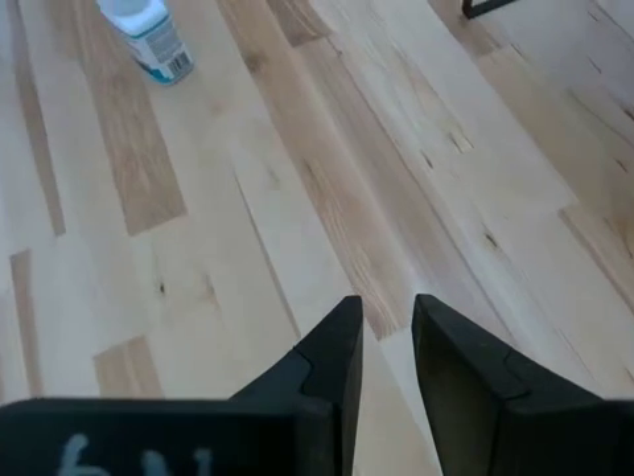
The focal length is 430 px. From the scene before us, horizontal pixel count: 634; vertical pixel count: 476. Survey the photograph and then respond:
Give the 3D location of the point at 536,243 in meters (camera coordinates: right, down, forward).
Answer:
(0.152, 0.004, 0.285)

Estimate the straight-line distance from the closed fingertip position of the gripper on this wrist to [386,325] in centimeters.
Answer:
17.6

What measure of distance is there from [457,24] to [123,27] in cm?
27.3

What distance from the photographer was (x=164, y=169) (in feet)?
1.147

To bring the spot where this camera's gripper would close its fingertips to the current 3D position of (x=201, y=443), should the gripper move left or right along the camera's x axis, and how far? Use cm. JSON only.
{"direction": "left", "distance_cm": 2.9}

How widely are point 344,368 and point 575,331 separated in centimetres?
25.4

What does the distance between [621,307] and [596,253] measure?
3.9 cm

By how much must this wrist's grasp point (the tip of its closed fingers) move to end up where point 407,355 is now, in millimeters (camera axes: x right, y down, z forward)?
(39, 55, 161)

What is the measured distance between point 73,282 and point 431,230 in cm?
25.9

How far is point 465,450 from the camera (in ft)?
0.225

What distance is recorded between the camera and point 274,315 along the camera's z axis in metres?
0.291

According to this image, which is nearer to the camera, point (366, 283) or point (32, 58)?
point (366, 283)

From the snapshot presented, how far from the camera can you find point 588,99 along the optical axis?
1.063 ft

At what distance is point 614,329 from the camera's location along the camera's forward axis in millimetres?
256

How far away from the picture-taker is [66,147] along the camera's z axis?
0.372 metres

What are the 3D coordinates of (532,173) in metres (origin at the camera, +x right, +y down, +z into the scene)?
(0.159, -0.047, 0.306)

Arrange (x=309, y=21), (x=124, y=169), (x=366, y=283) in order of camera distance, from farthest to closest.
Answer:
1. (x=309, y=21)
2. (x=124, y=169)
3. (x=366, y=283)

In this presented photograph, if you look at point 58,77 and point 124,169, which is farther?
point 58,77

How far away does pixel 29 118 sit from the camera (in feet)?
1.281

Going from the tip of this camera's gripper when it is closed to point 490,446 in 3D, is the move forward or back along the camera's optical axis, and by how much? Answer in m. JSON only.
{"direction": "back", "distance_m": 0.049}

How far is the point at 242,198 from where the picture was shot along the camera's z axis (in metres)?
0.330

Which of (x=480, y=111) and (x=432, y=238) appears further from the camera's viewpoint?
(x=480, y=111)

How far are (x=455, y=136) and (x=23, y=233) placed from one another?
33.9cm

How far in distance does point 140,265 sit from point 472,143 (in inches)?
10.33

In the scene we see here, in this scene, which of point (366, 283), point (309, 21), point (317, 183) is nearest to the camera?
point (366, 283)

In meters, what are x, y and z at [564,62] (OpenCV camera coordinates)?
(0.206, -0.146, 0.341)

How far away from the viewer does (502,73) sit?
0.345m
